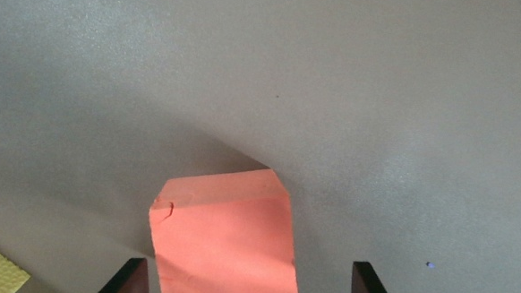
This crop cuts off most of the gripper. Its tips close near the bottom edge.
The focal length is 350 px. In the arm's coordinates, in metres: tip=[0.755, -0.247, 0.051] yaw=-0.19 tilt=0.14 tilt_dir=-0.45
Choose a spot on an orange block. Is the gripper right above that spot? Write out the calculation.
Orange block: pixel (222, 233)
Going straight down, the gripper lands at: (250, 279)
Error right in the picture ≈ -0.012 m
Error up in the picture ≈ 0.026 m
Picture right, in the arm's axes = (cos(yaw), sin(yaw)) = (cos(-0.19), sin(-0.19)) = (0.982, -0.189)
Picture up, in the arm's axes = (-sin(yaw), cos(yaw)) = (0.189, 0.982)
Move = error right * picture right + error up * picture up = -0.012 * (0.982, -0.189) + 0.026 * (0.189, 0.982) = (-0.007, 0.028) m
Target = tip + move = (0.755, -0.247) + (-0.007, 0.028) = (0.748, -0.219) m
Length of the move = sqrt((-0.007)^2 + 0.028^2) = 0.029 m
Lined up (within 0.02 m)? 0.029 >= 0.02, so no
